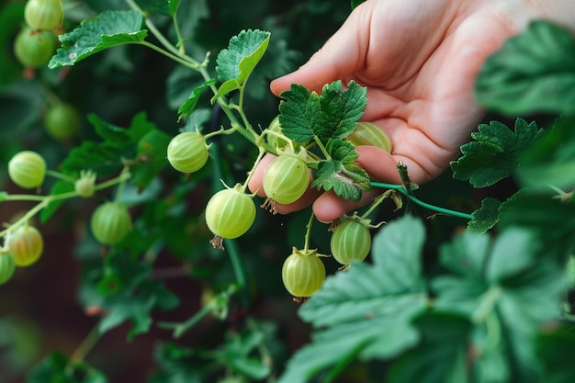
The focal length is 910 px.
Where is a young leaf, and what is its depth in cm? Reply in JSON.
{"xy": [98, 36], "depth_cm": 36.4}
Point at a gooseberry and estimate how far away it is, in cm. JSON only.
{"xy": [187, 152], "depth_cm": 34.0}
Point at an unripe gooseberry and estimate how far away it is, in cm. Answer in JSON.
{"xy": [230, 213], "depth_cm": 33.0}
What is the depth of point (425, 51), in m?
0.391
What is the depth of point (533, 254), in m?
0.245
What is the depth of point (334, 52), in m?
0.368
